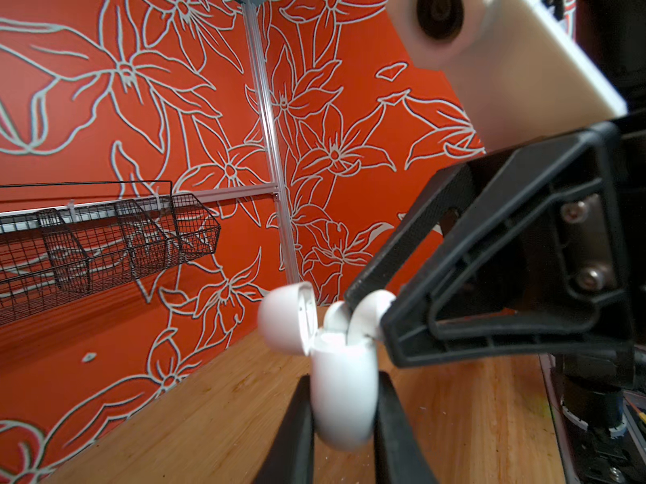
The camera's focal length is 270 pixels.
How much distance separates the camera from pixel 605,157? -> 0.072 m
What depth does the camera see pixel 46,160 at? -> 0.505 m
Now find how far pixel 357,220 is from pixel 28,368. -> 0.749 m
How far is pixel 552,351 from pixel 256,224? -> 0.881 m
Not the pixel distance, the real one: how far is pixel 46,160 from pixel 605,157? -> 0.717 m
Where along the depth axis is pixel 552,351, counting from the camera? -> 0.082 m
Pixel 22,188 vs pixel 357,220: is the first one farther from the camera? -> no
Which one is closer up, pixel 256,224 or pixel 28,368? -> pixel 28,368
